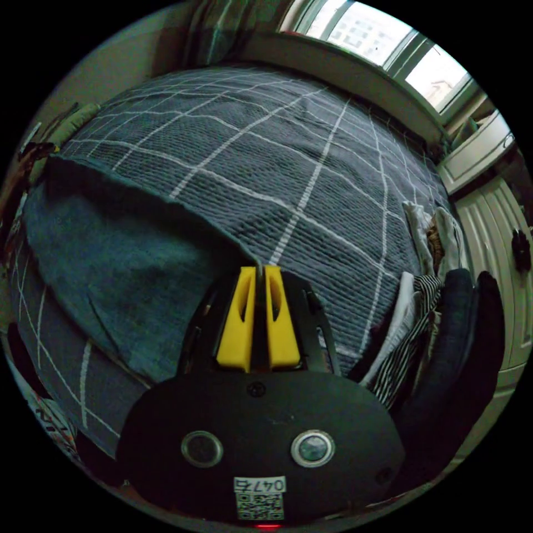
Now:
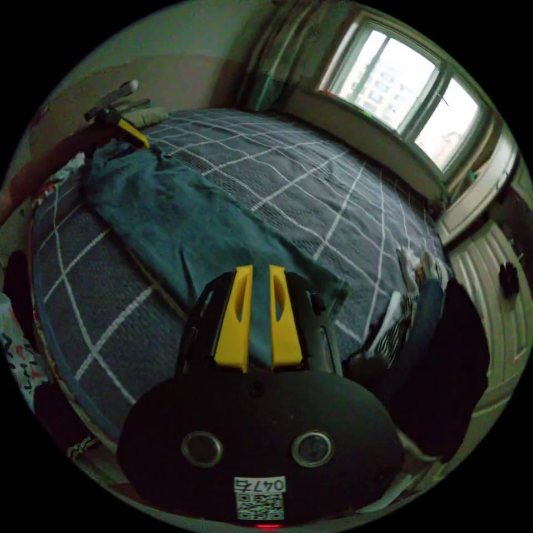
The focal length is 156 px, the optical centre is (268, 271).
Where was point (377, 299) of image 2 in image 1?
[381, 287]
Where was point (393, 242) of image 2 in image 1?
[398, 195]
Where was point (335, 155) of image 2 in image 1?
[309, 92]
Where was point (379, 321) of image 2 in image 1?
[385, 321]
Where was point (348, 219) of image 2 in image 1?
[334, 168]
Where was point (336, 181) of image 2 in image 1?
[313, 120]
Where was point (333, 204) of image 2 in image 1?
[311, 150]
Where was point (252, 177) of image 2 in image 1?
[182, 140]
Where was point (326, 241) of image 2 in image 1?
[300, 212]
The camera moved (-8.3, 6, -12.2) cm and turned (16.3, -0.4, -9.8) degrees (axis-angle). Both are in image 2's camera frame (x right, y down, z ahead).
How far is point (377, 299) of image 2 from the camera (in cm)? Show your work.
Same point in image 1: (381, 287)
Lens distortion: too large to triangulate
Estimated depth ≈ 34.0 cm
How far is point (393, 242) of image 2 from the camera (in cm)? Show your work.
Same point in image 1: (398, 195)
Lens distortion: too large to triangulate
Estimated depth ≈ 49.5 cm
